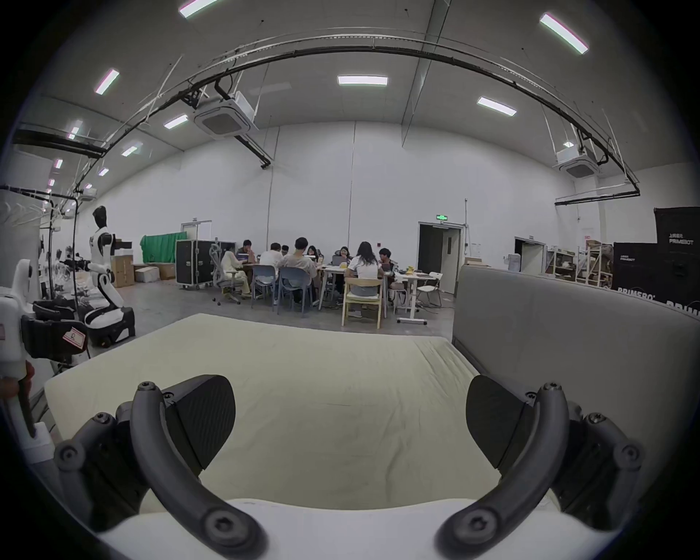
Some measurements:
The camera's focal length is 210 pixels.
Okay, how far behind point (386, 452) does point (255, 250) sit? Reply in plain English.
With point (386, 452) set to zero depth, point (255, 250) sits at 19.0 feet.
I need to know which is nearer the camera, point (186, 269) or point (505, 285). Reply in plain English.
Weighing point (186, 269) against point (505, 285) for camera distance, the nearer is point (505, 285).
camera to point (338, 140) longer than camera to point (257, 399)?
yes
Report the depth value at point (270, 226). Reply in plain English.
The scene depth at point (270, 226) is 20.1 feet.
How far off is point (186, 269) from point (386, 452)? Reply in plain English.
From point (386, 452) to point (186, 269) it is 19.0 feet.
